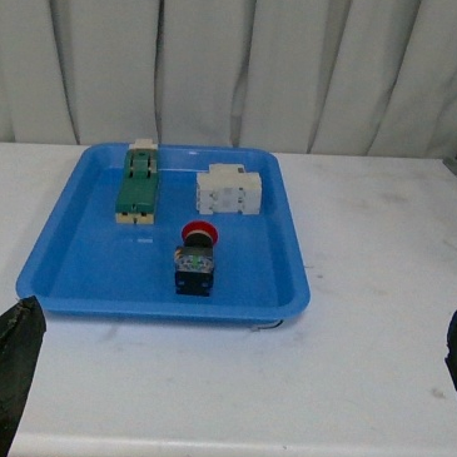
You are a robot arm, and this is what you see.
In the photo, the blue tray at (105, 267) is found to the left of the gripper.
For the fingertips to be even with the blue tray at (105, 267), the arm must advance 33.5 cm.
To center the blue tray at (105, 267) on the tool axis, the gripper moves 9.8 cm left and 25.1 cm down.
